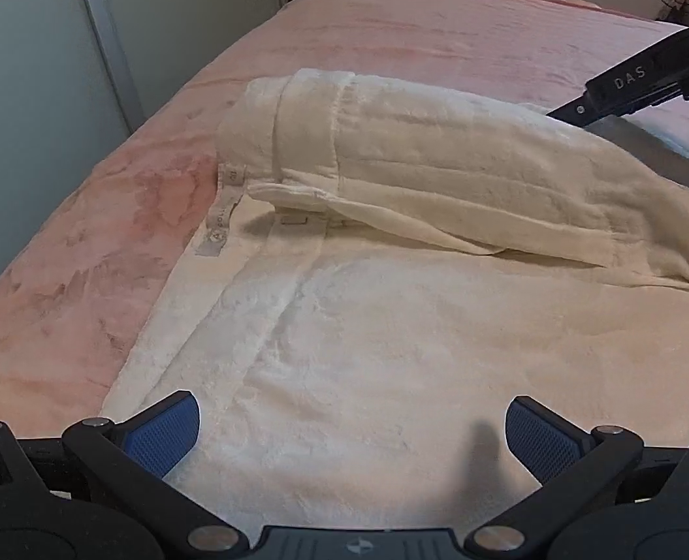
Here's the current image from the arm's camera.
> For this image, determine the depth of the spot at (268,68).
The distance from the camera to the spot at (268,68) is 41.6 centimeters.
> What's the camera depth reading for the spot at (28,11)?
The distance from the camera to the spot at (28,11) is 51.3 centimeters.
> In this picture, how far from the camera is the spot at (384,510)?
The camera depth at the spot at (384,510) is 14.8 centimeters.
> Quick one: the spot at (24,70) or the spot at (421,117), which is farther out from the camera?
Of the pair the spot at (421,117) and the spot at (24,70), the one farther out is the spot at (24,70).
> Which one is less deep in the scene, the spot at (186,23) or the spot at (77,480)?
Of the spot at (186,23) and the spot at (77,480), the shallower in depth is the spot at (77,480).
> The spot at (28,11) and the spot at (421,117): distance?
Straight-line distance, the spot at (28,11) to the spot at (421,117): 65.2 centimeters.
